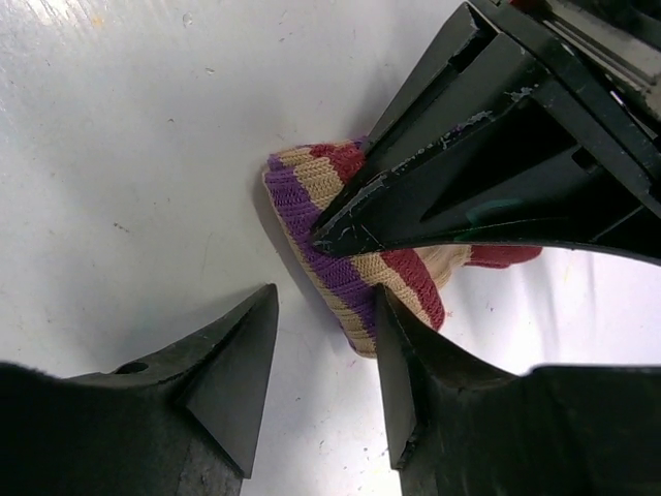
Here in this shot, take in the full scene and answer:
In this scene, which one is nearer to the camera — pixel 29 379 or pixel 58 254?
pixel 29 379

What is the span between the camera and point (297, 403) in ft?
0.56

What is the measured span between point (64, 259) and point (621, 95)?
14.1cm

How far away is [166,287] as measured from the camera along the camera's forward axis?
0.422 feet

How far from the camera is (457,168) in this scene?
4.42 inches

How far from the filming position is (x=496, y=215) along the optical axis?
0.13 m

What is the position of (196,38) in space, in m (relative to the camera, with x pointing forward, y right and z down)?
(0.121, -0.043, -0.062)

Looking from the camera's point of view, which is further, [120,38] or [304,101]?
[304,101]

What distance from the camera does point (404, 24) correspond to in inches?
6.53

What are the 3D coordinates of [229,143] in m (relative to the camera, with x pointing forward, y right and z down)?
(0.132, -0.036, -0.034)

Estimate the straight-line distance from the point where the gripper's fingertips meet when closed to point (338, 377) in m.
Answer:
0.05

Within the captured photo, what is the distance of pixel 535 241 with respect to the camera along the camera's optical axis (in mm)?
125

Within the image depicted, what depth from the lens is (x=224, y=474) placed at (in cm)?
8.6

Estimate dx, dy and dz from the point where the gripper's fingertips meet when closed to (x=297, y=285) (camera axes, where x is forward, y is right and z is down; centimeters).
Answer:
(0.9, -1.1, -0.3)

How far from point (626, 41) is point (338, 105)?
0.10 metres

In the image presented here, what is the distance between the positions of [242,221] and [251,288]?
2.5 cm

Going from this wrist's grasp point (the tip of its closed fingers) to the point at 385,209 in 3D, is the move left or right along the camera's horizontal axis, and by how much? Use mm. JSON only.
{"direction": "right", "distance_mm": 20}

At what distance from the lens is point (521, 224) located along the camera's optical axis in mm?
127

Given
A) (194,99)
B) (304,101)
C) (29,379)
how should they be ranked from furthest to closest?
(304,101), (194,99), (29,379)

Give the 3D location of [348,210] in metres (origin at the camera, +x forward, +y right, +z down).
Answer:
(0.125, 0.003, -0.011)

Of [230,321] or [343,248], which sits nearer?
[230,321]

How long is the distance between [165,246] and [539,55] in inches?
4.40

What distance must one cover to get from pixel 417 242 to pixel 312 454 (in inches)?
4.38

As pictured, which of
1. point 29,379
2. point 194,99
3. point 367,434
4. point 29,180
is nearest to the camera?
point 29,379

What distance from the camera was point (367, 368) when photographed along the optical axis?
0.19 meters

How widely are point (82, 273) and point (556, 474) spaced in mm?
122

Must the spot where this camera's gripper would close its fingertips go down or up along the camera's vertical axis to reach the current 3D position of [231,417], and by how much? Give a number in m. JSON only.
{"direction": "down", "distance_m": 0.020}
